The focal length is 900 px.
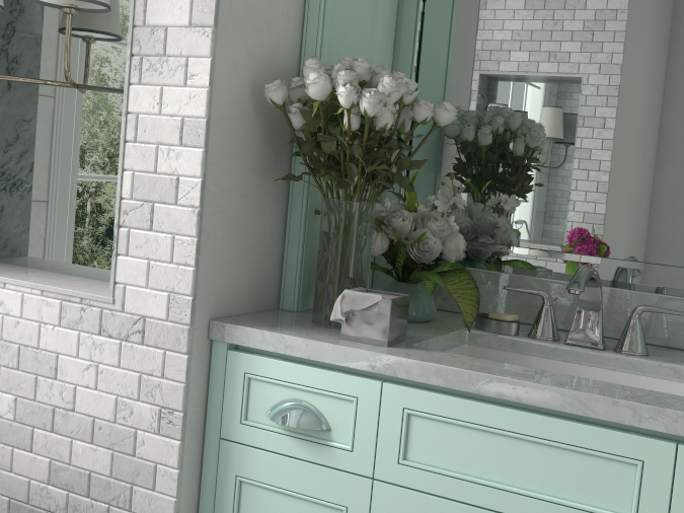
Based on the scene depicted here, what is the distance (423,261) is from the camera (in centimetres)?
226

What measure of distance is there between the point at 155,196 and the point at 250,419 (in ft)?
1.83

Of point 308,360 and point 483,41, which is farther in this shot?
point 483,41

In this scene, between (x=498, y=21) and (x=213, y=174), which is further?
(x=498, y=21)

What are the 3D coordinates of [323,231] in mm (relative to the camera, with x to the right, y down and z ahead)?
(-43, -59, 2132)

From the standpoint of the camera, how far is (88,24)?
2402 mm

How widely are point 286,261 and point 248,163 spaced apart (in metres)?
0.30

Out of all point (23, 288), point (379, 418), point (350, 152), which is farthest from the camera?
point (23, 288)

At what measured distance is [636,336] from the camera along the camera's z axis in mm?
2142

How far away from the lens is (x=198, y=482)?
7.05ft

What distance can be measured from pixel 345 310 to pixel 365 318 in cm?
5

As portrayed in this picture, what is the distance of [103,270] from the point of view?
7.90 ft

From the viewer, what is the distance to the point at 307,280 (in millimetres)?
2352

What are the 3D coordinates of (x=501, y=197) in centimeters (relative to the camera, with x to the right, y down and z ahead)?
(45, -17, 250)

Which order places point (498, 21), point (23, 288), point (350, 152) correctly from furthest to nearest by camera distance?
point (498, 21), point (23, 288), point (350, 152)

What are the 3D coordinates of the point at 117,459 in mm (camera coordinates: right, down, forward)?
(-535, 484, 2164)

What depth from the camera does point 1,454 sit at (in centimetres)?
236

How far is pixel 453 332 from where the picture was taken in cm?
225

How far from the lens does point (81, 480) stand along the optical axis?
7.29 ft

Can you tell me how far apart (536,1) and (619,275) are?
0.78 meters

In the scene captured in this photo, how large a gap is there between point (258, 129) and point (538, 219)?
2.68ft

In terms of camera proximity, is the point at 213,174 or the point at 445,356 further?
the point at 213,174

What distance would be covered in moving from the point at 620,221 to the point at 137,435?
4.38ft
